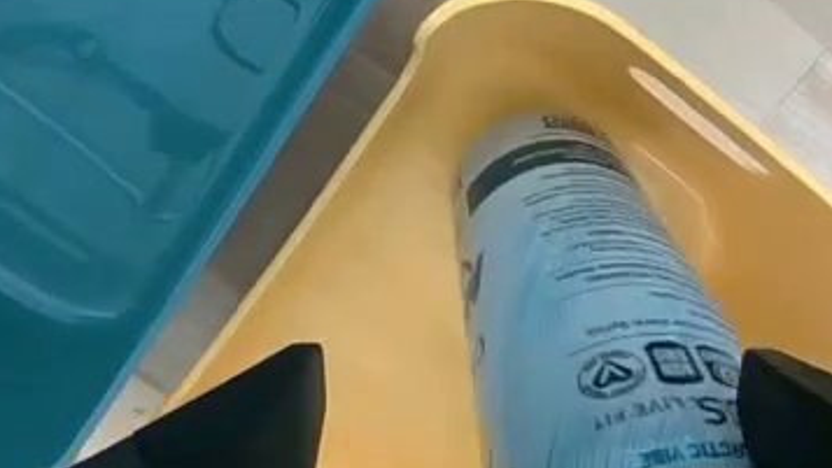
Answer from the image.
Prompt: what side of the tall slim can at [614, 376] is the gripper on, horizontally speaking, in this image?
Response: Left.

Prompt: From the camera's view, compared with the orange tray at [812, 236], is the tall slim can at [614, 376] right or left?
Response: Left.

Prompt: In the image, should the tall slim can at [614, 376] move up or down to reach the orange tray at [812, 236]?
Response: Up.

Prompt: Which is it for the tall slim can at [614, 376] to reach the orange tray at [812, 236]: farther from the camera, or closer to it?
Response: Farther.

